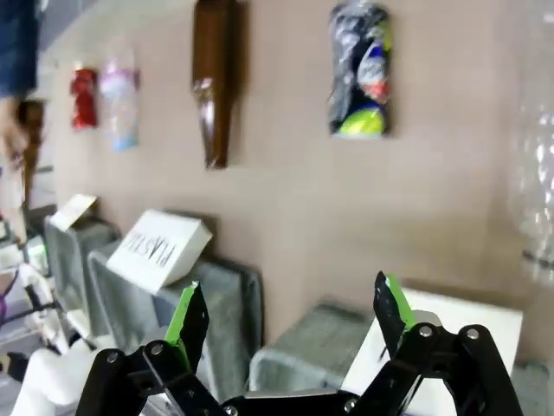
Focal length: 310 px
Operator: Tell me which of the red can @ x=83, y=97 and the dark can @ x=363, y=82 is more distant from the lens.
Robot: red can
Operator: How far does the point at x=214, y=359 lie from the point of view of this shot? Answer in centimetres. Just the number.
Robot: 31.3
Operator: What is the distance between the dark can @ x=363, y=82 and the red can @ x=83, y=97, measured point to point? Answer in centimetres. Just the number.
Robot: 54.6
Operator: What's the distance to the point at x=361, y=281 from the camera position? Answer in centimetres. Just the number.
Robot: 30.4
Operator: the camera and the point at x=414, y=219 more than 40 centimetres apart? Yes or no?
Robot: No
